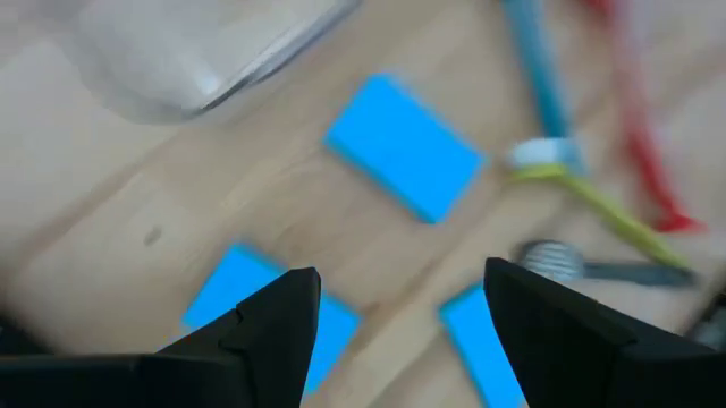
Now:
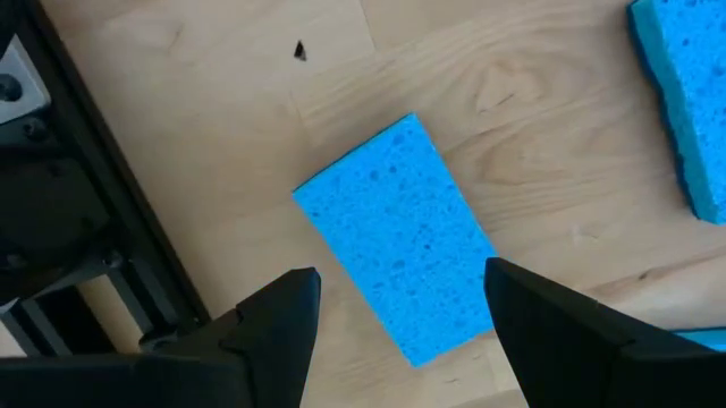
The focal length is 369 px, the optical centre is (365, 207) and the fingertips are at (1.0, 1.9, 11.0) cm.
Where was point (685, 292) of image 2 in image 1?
[457, 269]
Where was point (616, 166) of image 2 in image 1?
[368, 217]
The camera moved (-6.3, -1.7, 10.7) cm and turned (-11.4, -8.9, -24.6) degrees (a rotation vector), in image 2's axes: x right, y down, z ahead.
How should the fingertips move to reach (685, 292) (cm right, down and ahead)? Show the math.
Match in image 1: (457, 269)
Lens distortion: small
With the camera's turn undone = (457, 269) rotated by (11.4, 8.9, 24.6) degrees = (496, 244)
Disparity in x = 496 - 685 = -189 px
Pixels from centre = 496 - 365 = 131 px
Depth = (focal length · move right - pixels from centre · move ahead) / disparity = (369 · (-6.3) - 131 · 10.7) / (-189) = (-2324.7 - 1401.7) / (-189) = -3726.4 / (-189) = 19.7 cm
Right of the camera ≈ 17.4 cm
Down from the camera ≈ 4.6 cm
From the fingertips = (right, down, depth) - fingertips = (17.4, 4.6, 19.7) - (1.0, 1.9, 11.0) = (16.4, 2.7, 8.7) cm
Would the fingertips close on that exact spot? no
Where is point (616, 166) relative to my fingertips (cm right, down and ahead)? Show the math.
Match in image 1: (368, 217)
Lens distortion: small
With the camera's turn undone = (368, 217) rotated by (11.4, 8.9, 24.6) degrees = (436, 158)
Disparity in x = 436 - 616 = -180 px
Pixels from centre = 436 - 365 = 71 px
Depth = (focal length · move right - pixels from centre · move ahead) / disparity = (369 · (-6.3) - 71 · 10.7) / (-180) = (-2324.7 - 759.7) / (-180) = -3084.4 / (-180) = 17.1 cm
Right of the camera ≈ 11.8 cm
Down from the camera ≈ -2.0 cm
From the fingertips = (right, down, depth) - fingertips = (11.8, -2.0, 17.1) - (1.0, 1.9, 11.0) = (10.8, -3.9, 6.1) cm
Would the fingertips close on that exact spot? no
